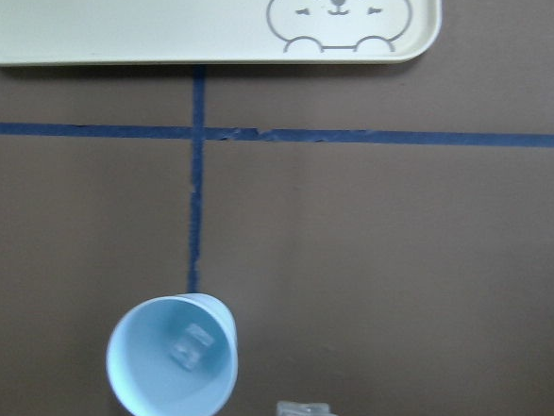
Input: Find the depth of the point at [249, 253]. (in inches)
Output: Relative to the camera, the point at [249, 253] sits at a depth of 13.4 in.
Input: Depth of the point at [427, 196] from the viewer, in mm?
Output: The distance between the lens and the point at [427, 196] is 338 mm.
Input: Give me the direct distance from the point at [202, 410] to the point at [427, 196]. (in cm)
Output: Between the point at [202, 410] and the point at [427, 196], the distance is 22.1 cm.
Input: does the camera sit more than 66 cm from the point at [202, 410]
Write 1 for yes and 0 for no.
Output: 0
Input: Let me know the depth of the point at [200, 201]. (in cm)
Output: The camera sees the point at [200, 201] at a depth of 34.4 cm.
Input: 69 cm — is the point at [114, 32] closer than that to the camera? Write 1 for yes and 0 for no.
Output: 1
